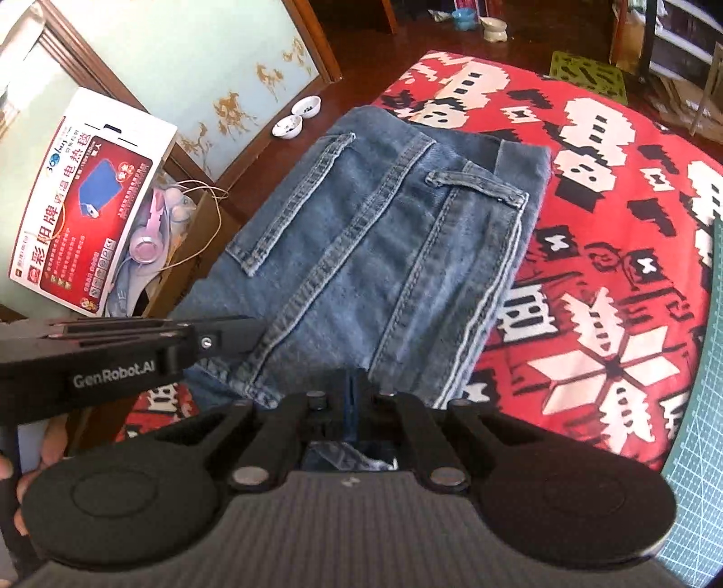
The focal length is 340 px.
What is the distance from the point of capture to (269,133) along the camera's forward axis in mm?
1089

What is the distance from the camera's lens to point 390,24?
1244 millimetres

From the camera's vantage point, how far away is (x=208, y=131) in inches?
37.03

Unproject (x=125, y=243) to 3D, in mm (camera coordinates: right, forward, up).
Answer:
(-550, 682, 131)

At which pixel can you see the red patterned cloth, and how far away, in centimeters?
[601,190], 17.5 centimeters

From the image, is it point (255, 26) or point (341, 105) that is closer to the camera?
point (255, 26)

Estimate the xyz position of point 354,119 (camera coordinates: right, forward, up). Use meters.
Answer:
(0.004, 0.204, 0.119)

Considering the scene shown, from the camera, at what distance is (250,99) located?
989 millimetres

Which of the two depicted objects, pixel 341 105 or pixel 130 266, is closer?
pixel 130 266

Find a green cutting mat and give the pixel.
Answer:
(705, 407)

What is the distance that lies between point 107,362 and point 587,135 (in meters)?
0.328

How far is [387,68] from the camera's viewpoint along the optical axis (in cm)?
112.0

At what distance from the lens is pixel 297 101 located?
3.648 ft

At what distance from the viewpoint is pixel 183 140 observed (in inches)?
35.19

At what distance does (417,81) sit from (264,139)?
3.158 feet

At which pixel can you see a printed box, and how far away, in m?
(86,204), 0.611 m

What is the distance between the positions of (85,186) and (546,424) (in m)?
0.935

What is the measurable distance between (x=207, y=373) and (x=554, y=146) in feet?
0.913

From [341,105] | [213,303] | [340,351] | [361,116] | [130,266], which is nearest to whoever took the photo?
[340,351]

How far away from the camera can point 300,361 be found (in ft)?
0.501
